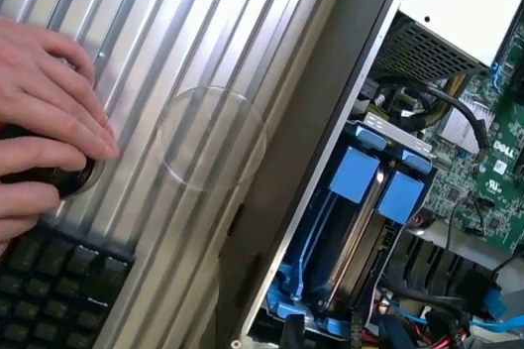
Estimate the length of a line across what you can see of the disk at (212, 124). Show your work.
Actual size: about 9.4 cm
Opposite edges: (206, 191), (217, 86)
Apparent size = sqrt((217 - 206)^2 + (191 - 86)^2) = 106 px
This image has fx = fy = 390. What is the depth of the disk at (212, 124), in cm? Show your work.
Distance = focal length * actual size / apparent size = 390 * 9.4 / 106 = 34.6 cm
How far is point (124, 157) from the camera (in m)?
0.34
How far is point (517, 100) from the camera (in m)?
0.36
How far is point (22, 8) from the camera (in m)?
0.30
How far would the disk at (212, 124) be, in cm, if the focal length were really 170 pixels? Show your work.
Distance = focal length * actual size / apparent size = 170 * 9.4 / 106 = 15.1 cm
